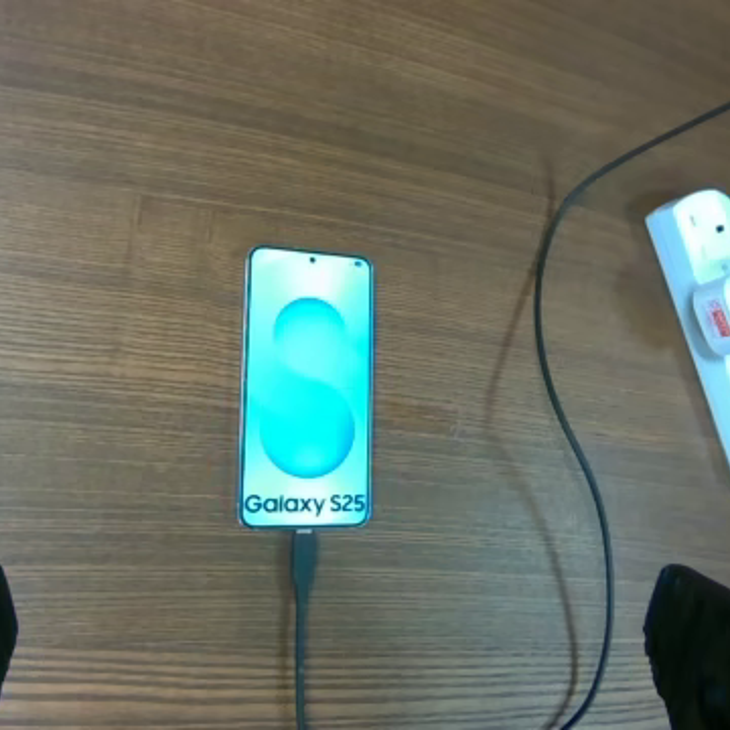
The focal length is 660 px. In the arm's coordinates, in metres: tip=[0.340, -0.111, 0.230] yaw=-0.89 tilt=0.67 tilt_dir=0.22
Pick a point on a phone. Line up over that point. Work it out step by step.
Phone: at (307, 315)
Where the gripper would land: (170, 499)
Gap right in the image ≈ 0.066 m
Gap up in the image ≈ 0.096 m
Image right, in the arm's axes = (cos(yaw), sin(yaw)) = (cos(-0.89), sin(-0.89)) = (0.629, -0.777)
Image up, in the arm's axes = (-sin(yaw), cos(yaw)) = (0.777, 0.629)
Move = gap right × image right + gap up × image up = 0.066 × (0.629, -0.777) + 0.096 × (0.777, 0.629) = (0.116, 0.009) m
New position = tip + move = (0.340, -0.111) + (0.116, 0.009) = (0.456, -0.102) m
Distance to move = √(0.116² + 0.009²) = 0.116 m
Lined up to begin with (within 0.02 m)? 0.116 ≥ 0.02, so no
